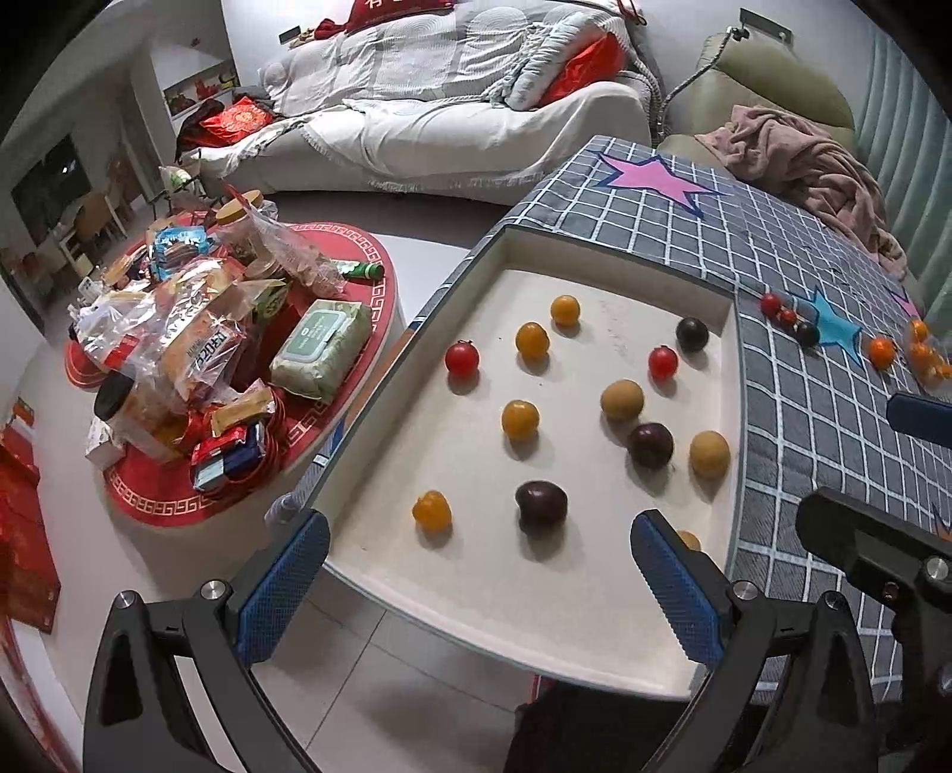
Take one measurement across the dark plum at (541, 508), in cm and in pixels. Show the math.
Physical size ≈ 2.5 cm
Opposite edges: (519, 512), (568, 505)
Size in the image = sqrt((568 - 519)^2 + (512 - 505)^2) = 49 px
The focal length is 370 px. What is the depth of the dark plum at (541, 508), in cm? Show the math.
Depth = focal length * physical size / size in the image = 370 * 2.5 / 49 = 18.9 cm
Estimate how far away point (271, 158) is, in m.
1.278
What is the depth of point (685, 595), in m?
0.069
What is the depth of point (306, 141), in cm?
115.2
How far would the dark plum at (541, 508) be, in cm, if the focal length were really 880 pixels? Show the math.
Depth = focal length * physical size / size in the image = 880 * 2.5 / 49 = 44.9 cm
